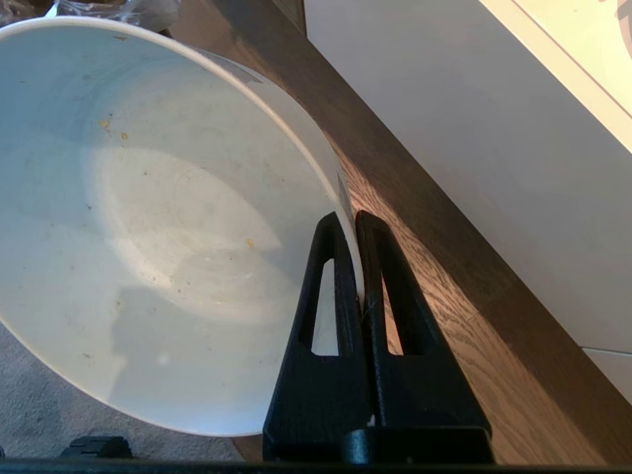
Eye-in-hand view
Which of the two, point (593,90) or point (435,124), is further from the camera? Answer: point (435,124)
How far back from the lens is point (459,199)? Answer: roughly 57.6 centimetres
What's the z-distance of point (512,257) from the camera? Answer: roughly 55.1 centimetres
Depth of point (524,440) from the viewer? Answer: roughly 63.8 centimetres
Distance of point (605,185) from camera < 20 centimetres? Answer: no
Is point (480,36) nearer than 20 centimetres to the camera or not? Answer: no
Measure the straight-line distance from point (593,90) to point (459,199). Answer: roughly 28.2 centimetres
